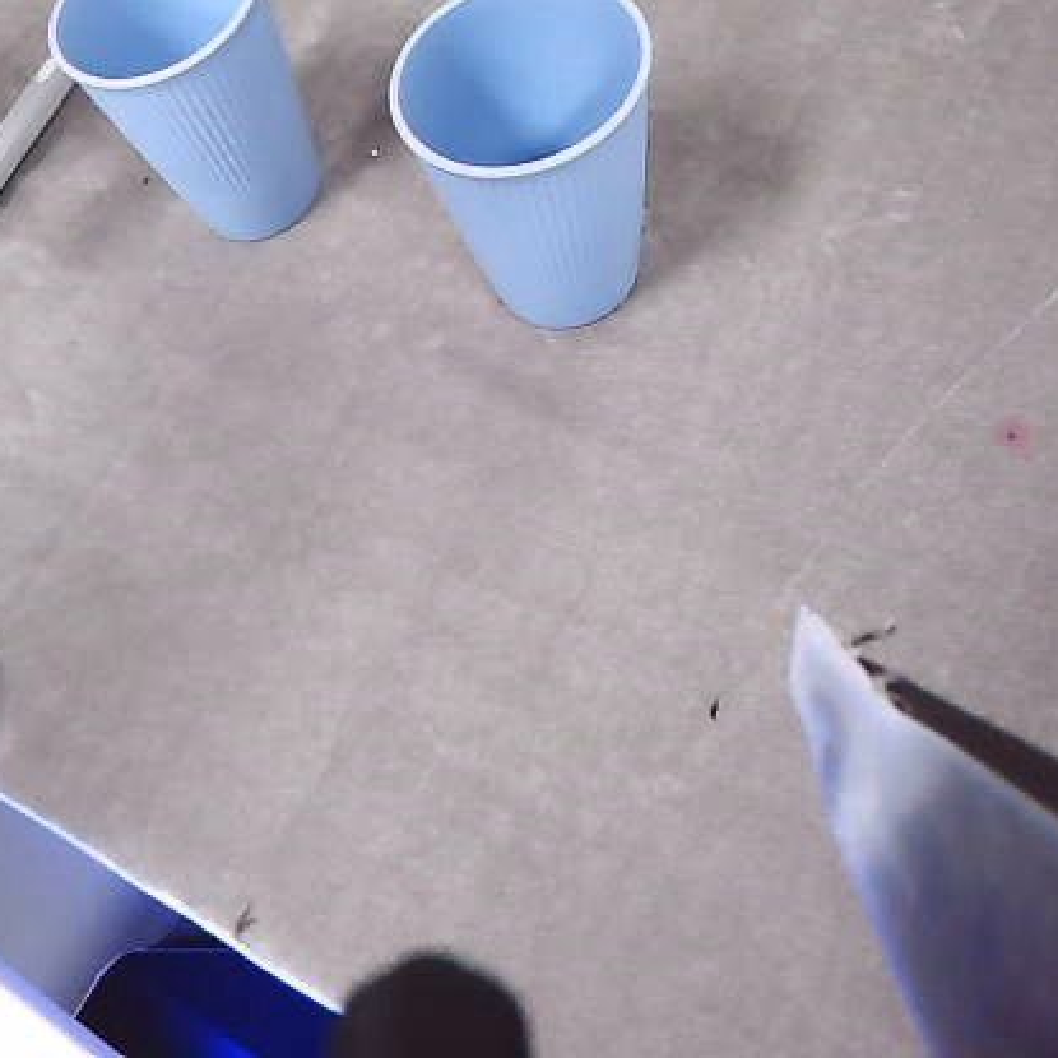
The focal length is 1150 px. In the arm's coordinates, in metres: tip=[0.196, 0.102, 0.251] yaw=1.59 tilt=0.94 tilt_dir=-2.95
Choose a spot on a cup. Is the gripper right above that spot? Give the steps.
Cup: pixel (164, 26)
Going straight down, the gripper lands at: (589, 957)
Offset right in the picture ≈ -0.137 m
Offset up in the picture ≈ 0.330 m
Picture right, in the arm's axes = (cos(yaw), sin(yaw)) = (cos(1.59), sin(1.59)) = (-0.019, 1.000)
Picture up, in the arm's axes = (-sin(yaw), cos(yaw)) = (-1.000, -0.019)
Move = offset right · picture right + offset up · picture up = -0.137 · (-0.019, 1.000) + 0.330 · (-1.000, -0.019) = (-0.327, -0.143) m
New position = tip + move = (0.196, 0.102) + (-0.327, -0.143) = (-0.131, -0.041) m
Distance to move = √((-0.327)² + (-0.143)²) = 0.357 m
Lined up (within 0.02 m)? 0.357 ≥ 0.02, so no
